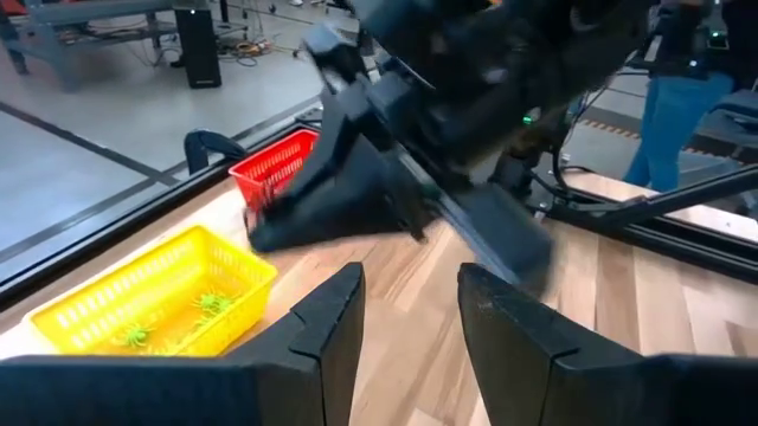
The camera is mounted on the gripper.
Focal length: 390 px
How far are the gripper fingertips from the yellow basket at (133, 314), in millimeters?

339 mm

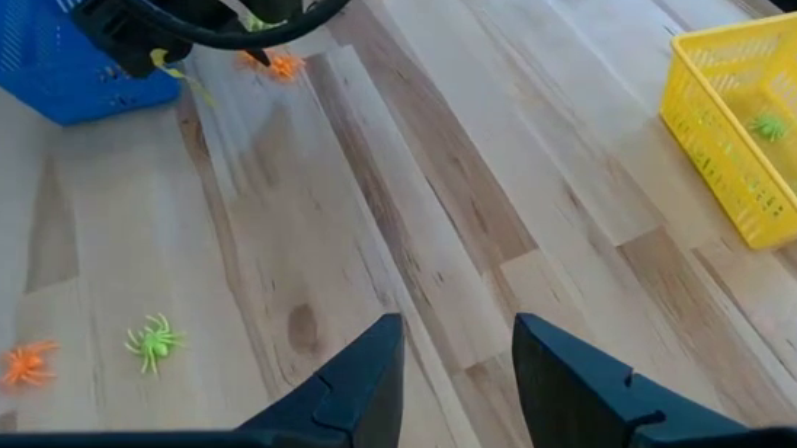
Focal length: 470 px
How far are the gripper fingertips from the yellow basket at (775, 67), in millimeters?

375 mm

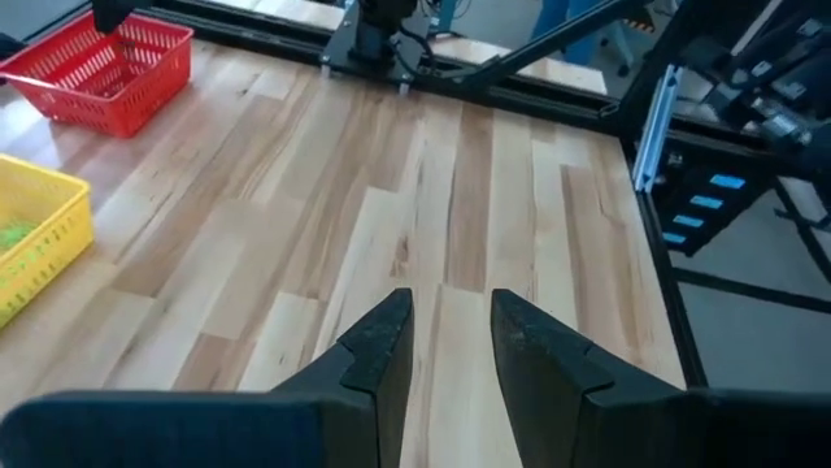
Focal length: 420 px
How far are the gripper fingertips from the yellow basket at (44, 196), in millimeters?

384 mm

